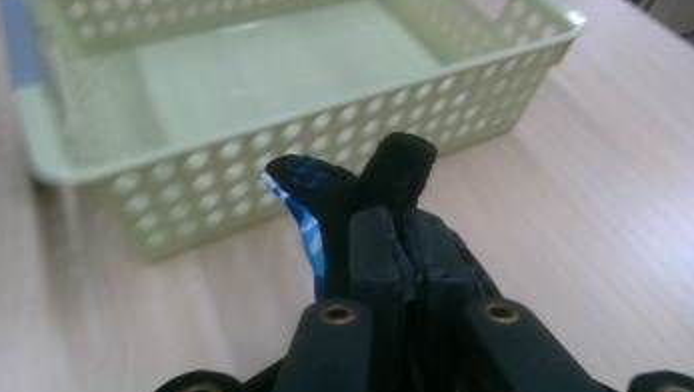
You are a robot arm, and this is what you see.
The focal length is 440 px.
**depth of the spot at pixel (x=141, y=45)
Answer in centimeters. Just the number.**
34.1

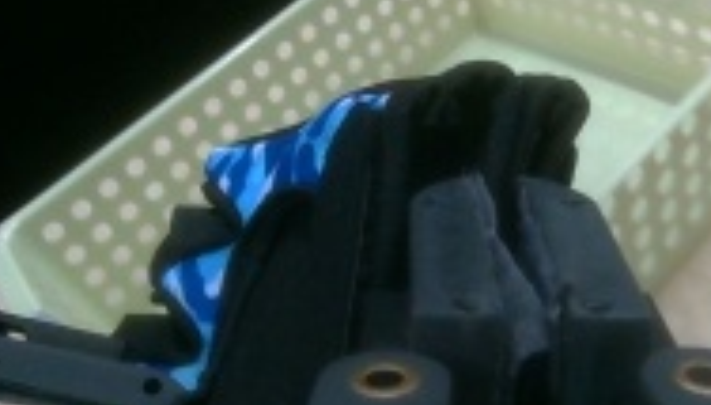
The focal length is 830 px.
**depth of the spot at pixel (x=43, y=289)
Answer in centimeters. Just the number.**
34.6

